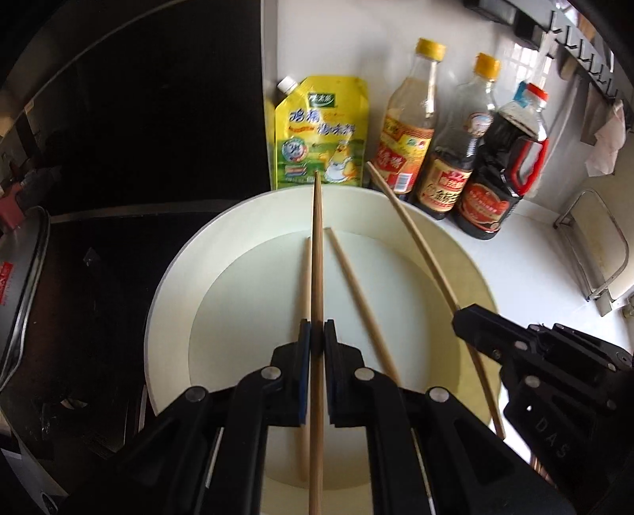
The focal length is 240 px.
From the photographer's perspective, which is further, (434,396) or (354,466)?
(354,466)

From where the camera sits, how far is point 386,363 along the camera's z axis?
0.644 feet

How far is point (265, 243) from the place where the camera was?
26.1cm

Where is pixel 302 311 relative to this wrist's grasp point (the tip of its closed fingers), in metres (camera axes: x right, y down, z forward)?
(-0.012, 0.008, 0.091)

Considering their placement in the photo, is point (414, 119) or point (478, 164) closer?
point (414, 119)

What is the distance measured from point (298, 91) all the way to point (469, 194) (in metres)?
0.28

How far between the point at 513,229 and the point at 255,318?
479 mm

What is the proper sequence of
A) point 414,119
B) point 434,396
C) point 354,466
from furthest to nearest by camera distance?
1. point 414,119
2. point 354,466
3. point 434,396

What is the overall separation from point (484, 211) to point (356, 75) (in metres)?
0.26

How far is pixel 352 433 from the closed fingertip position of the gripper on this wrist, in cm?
11.2

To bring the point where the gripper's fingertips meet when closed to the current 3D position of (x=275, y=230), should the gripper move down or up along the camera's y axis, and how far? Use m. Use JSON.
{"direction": "up", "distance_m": 0.072}

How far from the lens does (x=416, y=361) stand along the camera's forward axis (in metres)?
0.20

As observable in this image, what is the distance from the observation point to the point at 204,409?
2.41 inches

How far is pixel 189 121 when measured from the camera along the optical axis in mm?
215

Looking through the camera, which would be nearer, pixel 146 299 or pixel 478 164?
pixel 146 299

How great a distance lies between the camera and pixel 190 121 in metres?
0.22

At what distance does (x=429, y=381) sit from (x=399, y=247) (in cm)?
14.9

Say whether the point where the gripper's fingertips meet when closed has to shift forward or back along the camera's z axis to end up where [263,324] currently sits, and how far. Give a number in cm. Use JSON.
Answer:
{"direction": "forward", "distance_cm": 8.2}

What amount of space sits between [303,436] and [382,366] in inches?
3.62

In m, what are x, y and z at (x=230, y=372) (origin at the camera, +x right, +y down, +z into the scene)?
(-0.073, 0.092, 0.185)

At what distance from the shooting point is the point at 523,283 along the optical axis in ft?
0.94

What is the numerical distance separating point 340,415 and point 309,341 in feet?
0.14

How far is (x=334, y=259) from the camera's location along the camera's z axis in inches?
10.08

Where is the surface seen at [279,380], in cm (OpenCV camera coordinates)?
(-1.3, 4.0, 7.6)

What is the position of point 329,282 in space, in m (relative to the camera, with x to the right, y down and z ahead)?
(0.013, 0.017, 0.241)

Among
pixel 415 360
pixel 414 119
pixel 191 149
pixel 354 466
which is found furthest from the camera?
pixel 191 149

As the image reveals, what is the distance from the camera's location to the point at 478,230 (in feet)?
1.03
